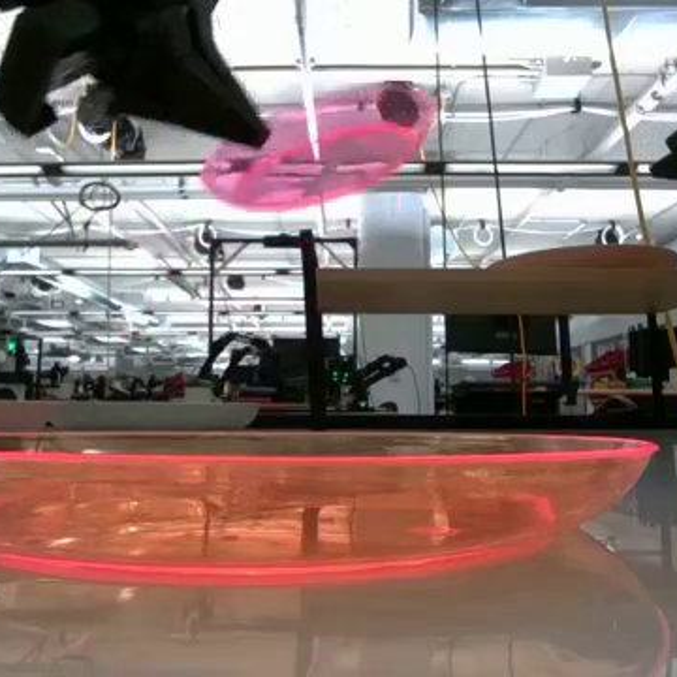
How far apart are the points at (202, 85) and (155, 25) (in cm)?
3.8
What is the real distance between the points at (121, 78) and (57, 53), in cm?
6.5
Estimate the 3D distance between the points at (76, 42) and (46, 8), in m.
0.01
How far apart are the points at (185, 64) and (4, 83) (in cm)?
8.6
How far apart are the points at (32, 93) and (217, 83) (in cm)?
9.6
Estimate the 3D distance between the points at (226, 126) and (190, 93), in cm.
2.4
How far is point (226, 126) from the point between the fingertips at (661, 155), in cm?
26.3
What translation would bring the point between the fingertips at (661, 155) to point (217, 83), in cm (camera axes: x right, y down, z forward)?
-26.1, -1.9, -6.0
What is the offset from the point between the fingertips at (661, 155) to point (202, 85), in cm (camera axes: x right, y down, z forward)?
-26.8, -1.6, -6.5
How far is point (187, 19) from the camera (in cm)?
31.8
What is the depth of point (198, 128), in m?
0.33
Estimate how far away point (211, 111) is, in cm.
32.4
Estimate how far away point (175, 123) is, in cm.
32.8
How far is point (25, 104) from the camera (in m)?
0.26
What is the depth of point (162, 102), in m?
0.32
